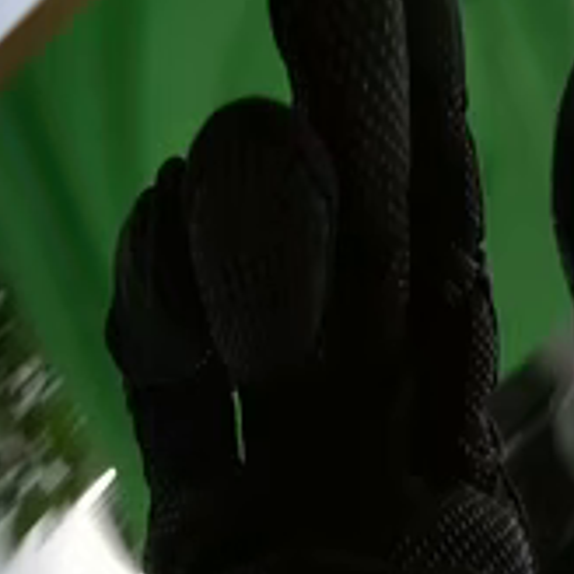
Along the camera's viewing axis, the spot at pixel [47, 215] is 51.2 inches out.
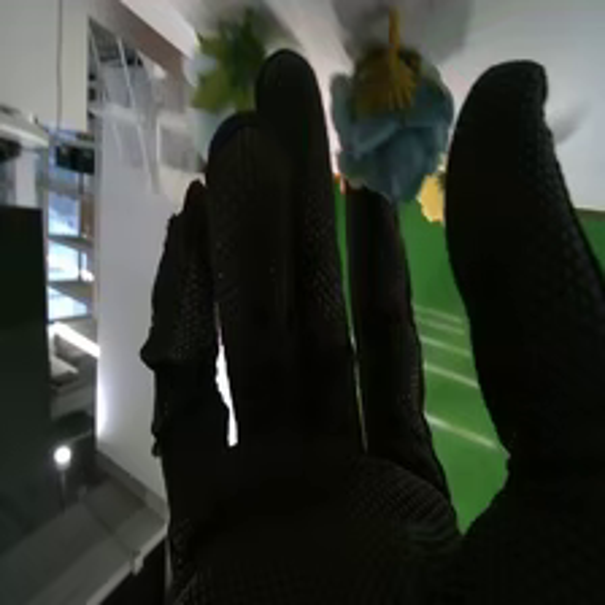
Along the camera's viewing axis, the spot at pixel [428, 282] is 46.6 inches out.
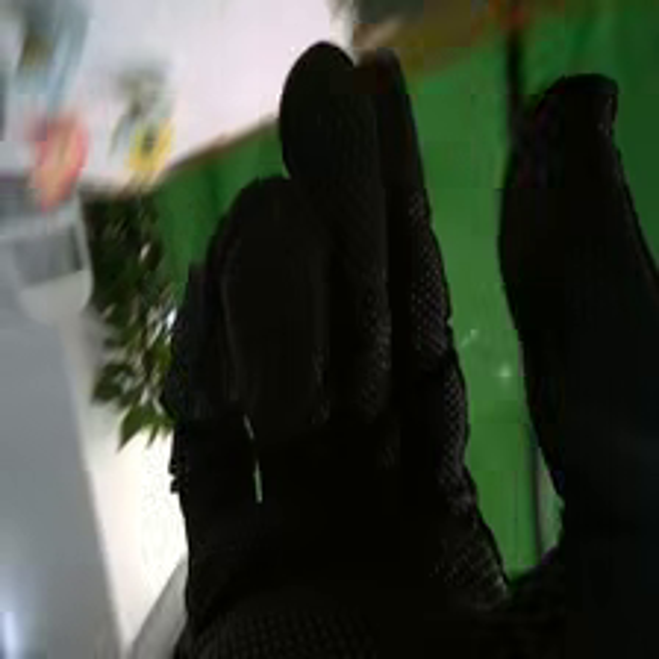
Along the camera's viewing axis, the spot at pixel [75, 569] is 99.5 inches out.
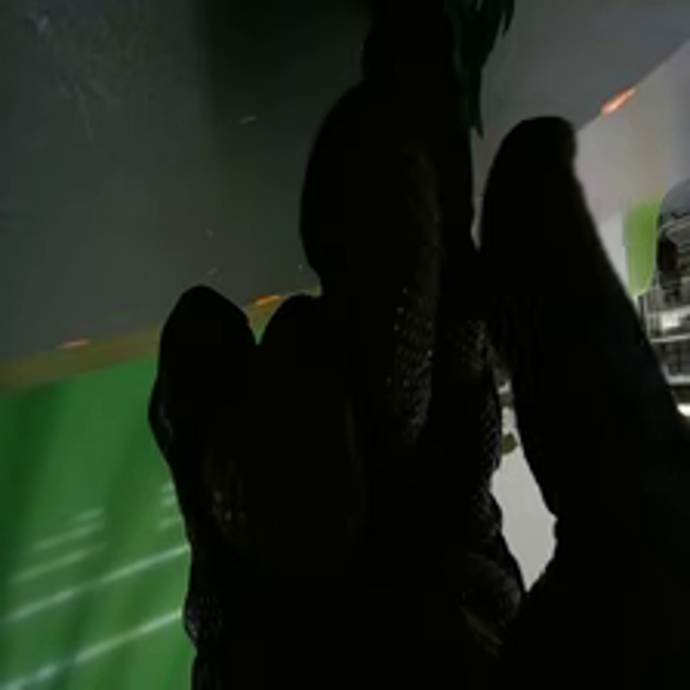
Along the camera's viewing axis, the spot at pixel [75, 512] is 43.4 inches out.
